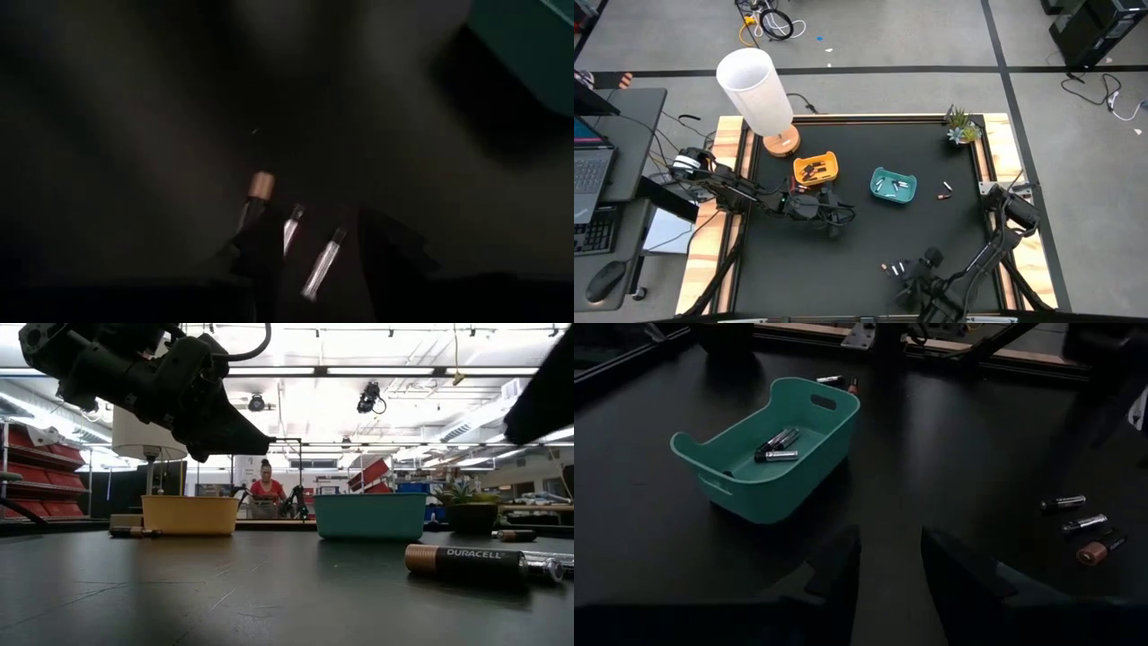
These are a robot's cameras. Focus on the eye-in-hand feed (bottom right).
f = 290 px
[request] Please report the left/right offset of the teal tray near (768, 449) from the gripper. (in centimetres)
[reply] It's 10.7 centimetres left.
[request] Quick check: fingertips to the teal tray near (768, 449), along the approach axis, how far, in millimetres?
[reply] Around 194 millimetres forward.
